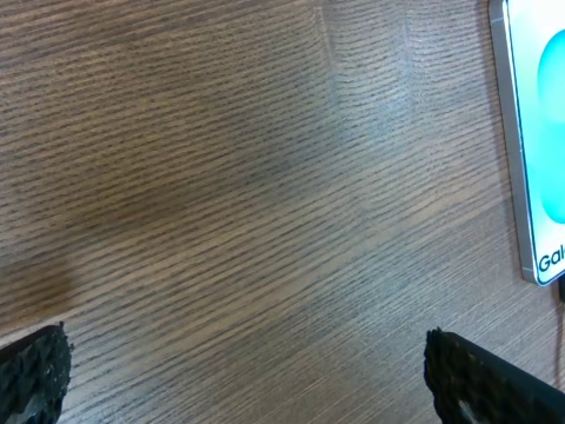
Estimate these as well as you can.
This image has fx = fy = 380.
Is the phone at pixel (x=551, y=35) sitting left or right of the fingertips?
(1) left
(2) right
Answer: 2
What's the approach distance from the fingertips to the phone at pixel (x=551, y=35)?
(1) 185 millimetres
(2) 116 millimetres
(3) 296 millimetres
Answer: 2
